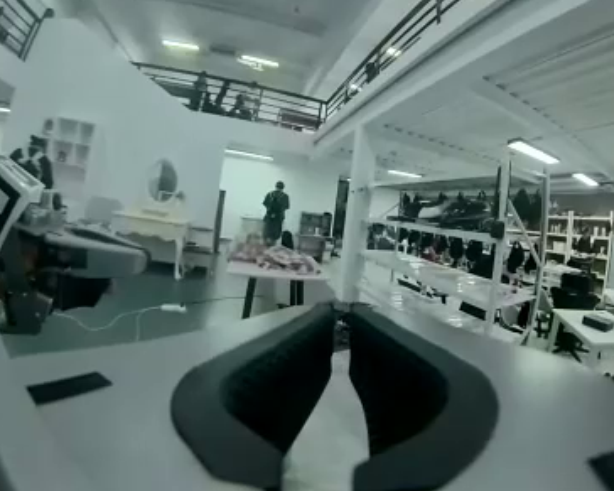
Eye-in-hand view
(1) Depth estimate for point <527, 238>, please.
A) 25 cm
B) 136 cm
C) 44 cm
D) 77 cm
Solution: B)
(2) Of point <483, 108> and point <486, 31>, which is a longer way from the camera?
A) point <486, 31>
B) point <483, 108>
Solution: B)
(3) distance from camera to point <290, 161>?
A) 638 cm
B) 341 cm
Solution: A)
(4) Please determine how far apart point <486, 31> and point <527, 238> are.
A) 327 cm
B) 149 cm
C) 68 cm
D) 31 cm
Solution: B)
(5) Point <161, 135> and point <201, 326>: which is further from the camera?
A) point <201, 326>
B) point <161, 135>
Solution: B)
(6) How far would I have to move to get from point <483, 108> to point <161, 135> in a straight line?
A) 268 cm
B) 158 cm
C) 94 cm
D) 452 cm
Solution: D)
